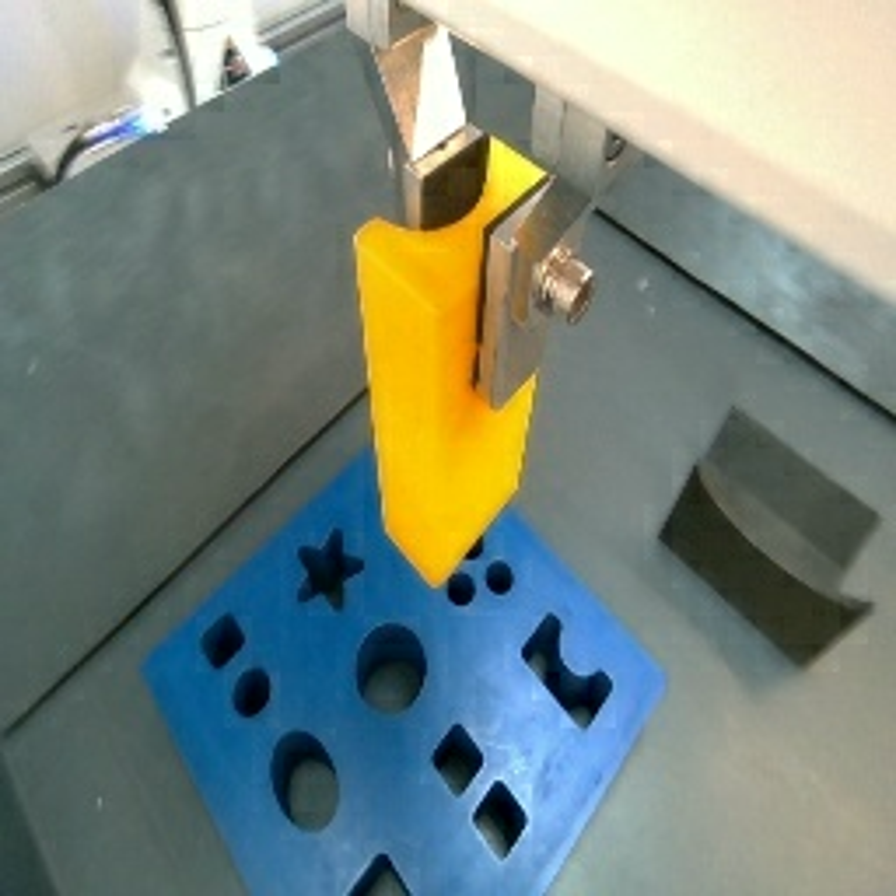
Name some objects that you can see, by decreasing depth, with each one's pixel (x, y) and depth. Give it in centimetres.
- black curved block: [771, 533], 42.6 cm
- blue shape sorting board: [348, 722], 31.7 cm

